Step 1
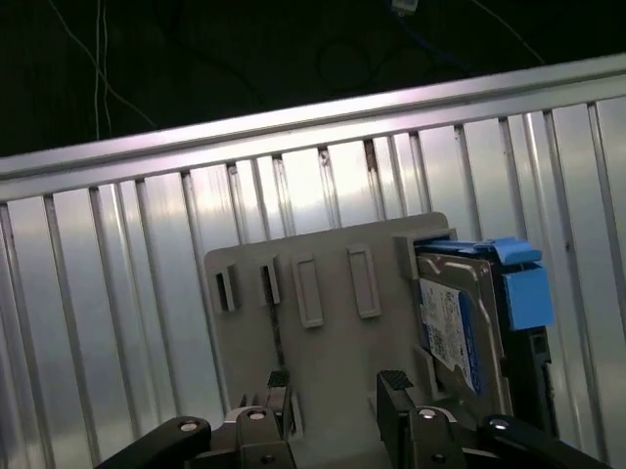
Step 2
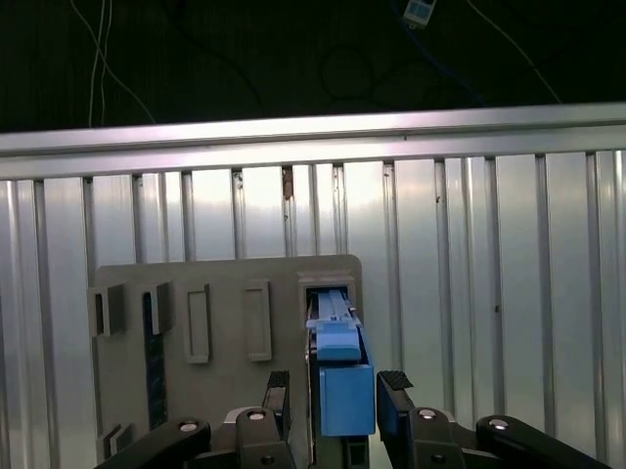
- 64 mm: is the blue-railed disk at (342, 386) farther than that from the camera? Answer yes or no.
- Yes
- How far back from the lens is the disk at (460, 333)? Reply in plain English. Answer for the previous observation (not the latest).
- It's roughly 228 mm from the lens.
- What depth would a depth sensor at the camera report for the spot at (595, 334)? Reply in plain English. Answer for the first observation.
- The spot at (595, 334) sits about 336 mm away.
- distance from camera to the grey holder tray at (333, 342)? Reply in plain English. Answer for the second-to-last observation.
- Roughly 325 mm.
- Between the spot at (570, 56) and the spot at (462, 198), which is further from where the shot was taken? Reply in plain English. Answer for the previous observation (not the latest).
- The spot at (570, 56) is deeper.
